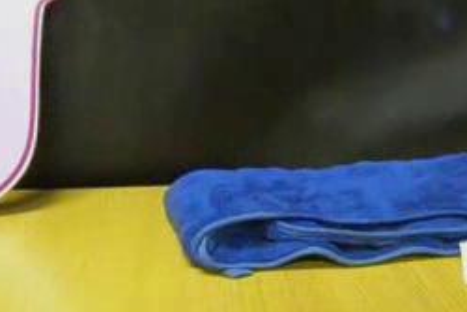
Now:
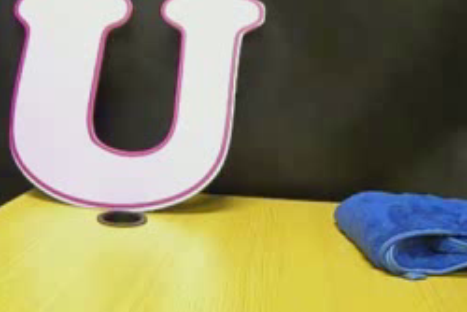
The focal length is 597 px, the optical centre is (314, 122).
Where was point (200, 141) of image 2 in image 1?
[6, 131]
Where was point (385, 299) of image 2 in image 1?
[204, 304]
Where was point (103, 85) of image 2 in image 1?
out of view
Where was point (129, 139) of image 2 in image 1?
out of view
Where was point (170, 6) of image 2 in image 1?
out of view
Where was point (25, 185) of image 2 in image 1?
out of view
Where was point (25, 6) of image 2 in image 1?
out of view
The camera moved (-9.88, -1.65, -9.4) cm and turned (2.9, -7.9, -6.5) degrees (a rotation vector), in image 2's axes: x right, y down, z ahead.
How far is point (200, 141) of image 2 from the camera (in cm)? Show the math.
Match in image 1: (6, 131)
Lens distortion: too large to triangulate
Estimated depth ≈ 68.2 cm
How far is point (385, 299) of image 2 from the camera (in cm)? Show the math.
Match in image 1: (204, 304)
Lens distortion: too large to triangulate
Estimated depth ≈ 44.8 cm
